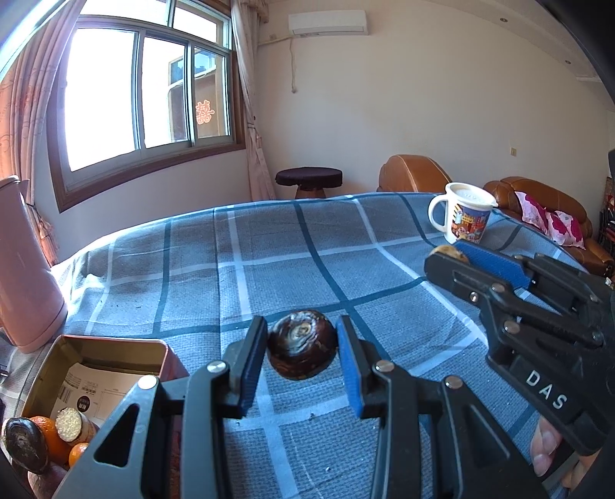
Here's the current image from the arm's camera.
Q: From the spot at (492, 326), how far is the spot at (345, 367) (cm)?
A: 6.4 centimetres.
Q: Measure the straight-line distance from the spot at (316, 125) to the spot at (160, 248). Report lengths in cm.
A: 233.1 centimetres.
Q: Which sits closer to the camera, the spot at (160, 248) or the spot at (173, 104), in this frame?
A: The spot at (160, 248).
Q: How far back from the lens is the spot at (320, 143) (cm)?
A: 222.2 centimetres.
Q: Which one is farther, camera-wise: the spot at (492, 326) or the spot at (332, 393)?
A: The spot at (332, 393).
Q: Give the range difference of the spot at (316, 125) relative to the spot at (345, 367). Report lengths in cm.
A: 204.0 centimetres.
Q: Let me check the distance from the spot at (173, 104) to the spot at (332, 393). Report lengths in cm.
A: 188.6 centimetres.
